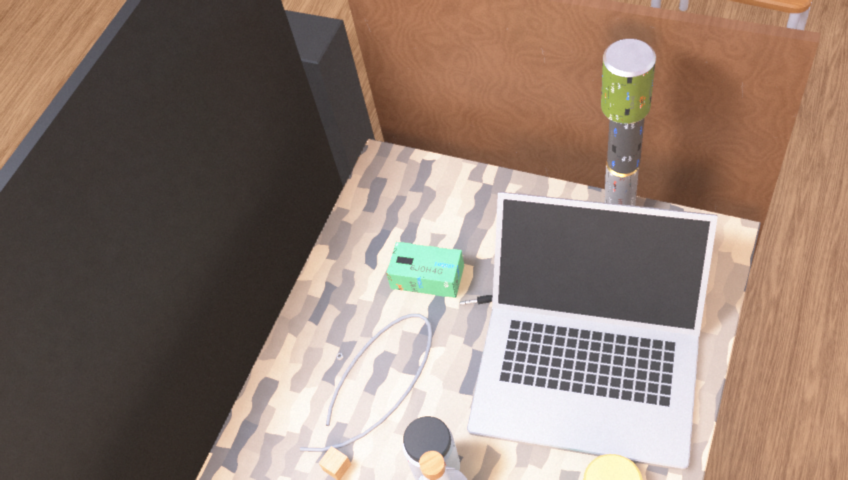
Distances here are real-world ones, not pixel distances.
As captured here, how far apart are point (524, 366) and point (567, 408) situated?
0.097 meters

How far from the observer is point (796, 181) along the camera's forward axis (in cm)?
272.4

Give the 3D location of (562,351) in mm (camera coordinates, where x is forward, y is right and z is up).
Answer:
(1494, 221, -178)

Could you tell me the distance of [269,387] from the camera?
1540 mm

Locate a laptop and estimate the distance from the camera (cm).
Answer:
(594,328), 151.0 cm

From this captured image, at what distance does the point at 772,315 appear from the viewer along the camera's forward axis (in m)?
2.498

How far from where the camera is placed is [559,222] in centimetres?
146.6

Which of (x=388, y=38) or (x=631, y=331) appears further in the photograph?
(x=388, y=38)

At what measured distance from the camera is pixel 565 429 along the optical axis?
4.665 feet

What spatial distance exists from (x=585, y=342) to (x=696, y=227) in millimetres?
253

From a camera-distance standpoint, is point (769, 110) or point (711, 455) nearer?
point (769, 110)

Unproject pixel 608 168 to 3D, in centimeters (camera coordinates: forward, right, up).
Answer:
(153.6, 30.3, 11.8)

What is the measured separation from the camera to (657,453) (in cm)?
138.3

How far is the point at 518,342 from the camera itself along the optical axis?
151.4 centimetres

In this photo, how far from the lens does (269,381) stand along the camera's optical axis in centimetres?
154.6

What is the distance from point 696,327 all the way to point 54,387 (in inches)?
37.54

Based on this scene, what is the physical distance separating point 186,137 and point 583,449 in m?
0.760

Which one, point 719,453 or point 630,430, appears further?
point 719,453

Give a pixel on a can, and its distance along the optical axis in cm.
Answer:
(625, 146), 145.8 cm
